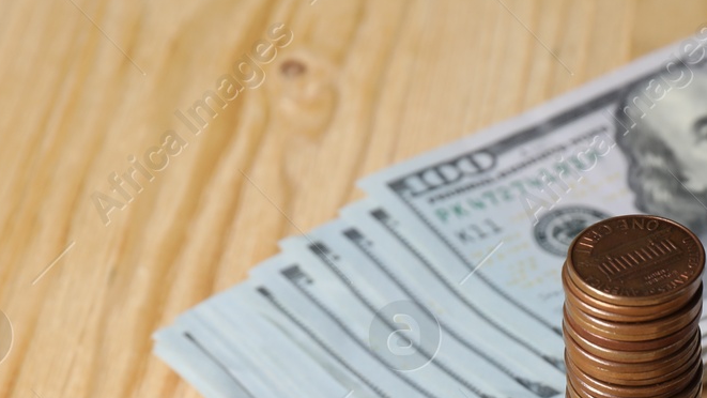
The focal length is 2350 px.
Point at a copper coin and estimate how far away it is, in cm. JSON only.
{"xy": [635, 259], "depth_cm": 31.8}
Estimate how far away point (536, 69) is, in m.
0.467
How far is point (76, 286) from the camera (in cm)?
42.3
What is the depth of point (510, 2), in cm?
48.3
